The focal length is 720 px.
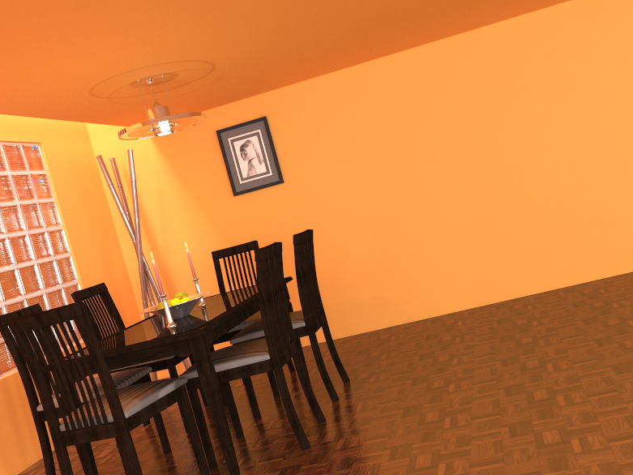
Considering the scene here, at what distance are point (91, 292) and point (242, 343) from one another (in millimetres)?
1081

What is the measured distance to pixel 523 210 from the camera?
449cm

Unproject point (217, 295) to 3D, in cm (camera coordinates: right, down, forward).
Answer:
(-53, 31, 389)

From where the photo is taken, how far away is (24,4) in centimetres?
221

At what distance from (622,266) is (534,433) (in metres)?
2.43

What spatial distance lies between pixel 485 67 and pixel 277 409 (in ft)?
8.08

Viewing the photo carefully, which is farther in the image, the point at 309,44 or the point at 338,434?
the point at 309,44

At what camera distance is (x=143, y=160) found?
5.03 m

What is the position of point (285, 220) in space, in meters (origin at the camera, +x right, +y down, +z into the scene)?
(-0.21, -0.12, 4.85)

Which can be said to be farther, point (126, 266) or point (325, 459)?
point (126, 266)

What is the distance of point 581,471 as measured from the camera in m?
1.97

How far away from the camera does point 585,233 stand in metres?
4.42

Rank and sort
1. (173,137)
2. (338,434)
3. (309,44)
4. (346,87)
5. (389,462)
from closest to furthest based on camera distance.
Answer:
(389,462) → (338,434) → (309,44) → (346,87) → (173,137)

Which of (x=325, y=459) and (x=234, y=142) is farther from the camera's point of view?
(x=234, y=142)

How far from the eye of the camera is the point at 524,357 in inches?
126

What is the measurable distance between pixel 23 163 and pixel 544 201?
3168mm

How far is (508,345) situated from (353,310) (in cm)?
150

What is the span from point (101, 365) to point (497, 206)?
9.43 ft

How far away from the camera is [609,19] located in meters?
4.26

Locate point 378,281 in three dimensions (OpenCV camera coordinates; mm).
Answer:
(409, 293, 4746)

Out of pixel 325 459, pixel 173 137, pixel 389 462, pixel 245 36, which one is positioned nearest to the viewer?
pixel 389 462

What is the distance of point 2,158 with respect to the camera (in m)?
4.17

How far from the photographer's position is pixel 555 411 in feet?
8.07
